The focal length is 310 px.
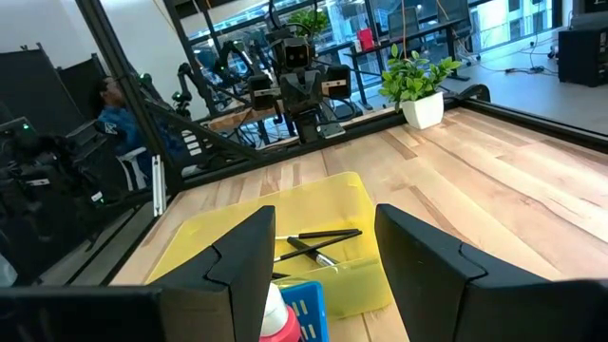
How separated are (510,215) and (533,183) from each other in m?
0.07

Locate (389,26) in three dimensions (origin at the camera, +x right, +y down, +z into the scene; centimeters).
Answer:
(122.4, -199.3, 430.6)

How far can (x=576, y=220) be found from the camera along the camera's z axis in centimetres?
31.1

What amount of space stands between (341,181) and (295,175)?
23.9 centimetres

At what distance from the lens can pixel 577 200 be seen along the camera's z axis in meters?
0.34

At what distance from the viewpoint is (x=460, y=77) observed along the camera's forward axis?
4490 millimetres

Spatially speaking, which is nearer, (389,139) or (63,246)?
(389,139)

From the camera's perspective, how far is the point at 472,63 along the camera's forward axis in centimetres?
481.6

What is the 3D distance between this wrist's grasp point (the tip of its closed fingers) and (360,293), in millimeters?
192

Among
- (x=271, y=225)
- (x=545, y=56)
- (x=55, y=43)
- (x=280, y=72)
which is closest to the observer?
(x=271, y=225)

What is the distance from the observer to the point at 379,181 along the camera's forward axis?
0.51 metres

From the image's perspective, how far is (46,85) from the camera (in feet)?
9.11

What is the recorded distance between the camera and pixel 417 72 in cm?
62.9

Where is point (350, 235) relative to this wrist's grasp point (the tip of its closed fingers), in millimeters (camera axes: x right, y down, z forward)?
(50, 67, 288)

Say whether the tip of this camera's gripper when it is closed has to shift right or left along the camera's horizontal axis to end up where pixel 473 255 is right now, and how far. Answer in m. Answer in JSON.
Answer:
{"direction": "right", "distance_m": 0.029}

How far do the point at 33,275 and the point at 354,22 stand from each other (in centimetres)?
441.6

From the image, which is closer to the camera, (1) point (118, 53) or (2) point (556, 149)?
(2) point (556, 149)

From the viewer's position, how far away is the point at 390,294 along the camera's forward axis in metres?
0.28

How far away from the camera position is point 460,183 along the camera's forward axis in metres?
0.44

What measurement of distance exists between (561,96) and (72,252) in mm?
4801

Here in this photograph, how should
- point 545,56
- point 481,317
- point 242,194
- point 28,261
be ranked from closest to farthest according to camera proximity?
point 481,317, point 242,194, point 28,261, point 545,56

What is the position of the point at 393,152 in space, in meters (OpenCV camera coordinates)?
(0.179, -0.032, 0.608)

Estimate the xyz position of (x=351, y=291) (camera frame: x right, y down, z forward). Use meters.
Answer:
(0.042, 0.107, 0.270)

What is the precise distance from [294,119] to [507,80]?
13.110 ft

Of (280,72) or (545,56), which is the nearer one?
(280,72)

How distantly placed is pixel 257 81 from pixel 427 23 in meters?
4.60

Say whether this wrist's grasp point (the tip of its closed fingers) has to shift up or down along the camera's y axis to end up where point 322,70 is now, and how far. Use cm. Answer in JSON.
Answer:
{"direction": "up", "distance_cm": 19.8}
